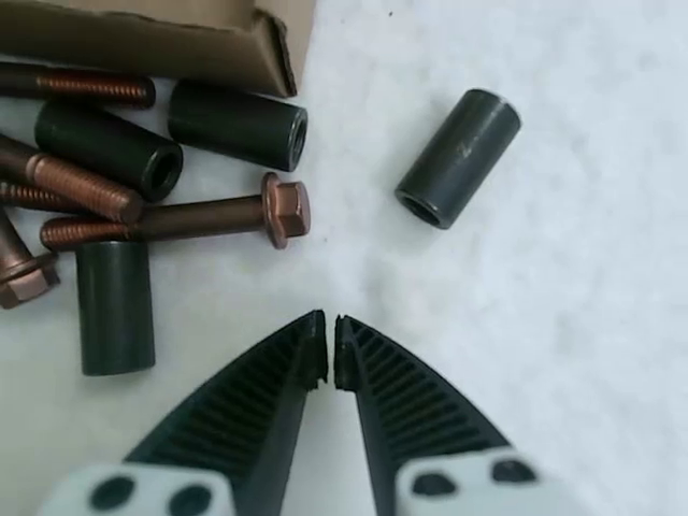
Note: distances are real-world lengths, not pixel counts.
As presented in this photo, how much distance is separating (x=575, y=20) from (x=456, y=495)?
5.25 inches

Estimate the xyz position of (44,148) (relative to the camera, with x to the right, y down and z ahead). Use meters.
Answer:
(-0.082, -0.029, 0.129)

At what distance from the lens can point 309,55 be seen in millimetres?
142

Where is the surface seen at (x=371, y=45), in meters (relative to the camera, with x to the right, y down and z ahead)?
(0.005, -0.062, 0.141)

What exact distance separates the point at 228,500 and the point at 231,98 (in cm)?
9.7

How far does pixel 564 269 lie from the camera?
134mm

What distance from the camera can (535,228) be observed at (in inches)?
5.33

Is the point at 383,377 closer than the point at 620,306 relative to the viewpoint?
Yes

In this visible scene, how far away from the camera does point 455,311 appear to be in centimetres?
13.4

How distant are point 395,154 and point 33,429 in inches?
5.03

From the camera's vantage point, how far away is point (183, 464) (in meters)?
0.080

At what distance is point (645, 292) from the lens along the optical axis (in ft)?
0.437

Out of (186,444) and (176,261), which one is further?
(176,261)

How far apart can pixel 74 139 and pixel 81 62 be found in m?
0.031

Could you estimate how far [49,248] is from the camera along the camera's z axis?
136 millimetres

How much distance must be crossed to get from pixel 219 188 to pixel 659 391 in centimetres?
13.3

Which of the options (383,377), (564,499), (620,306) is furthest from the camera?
(620,306)

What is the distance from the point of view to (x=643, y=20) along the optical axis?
0.140 metres

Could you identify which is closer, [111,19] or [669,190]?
[111,19]

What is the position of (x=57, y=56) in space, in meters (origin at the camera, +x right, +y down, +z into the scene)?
(-0.085, -0.058, 0.139)

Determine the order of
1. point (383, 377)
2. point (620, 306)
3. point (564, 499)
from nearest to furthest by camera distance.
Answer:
point (564, 499)
point (383, 377)
point (620, 306)

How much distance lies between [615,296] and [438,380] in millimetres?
63

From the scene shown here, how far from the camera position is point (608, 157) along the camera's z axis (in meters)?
0.137
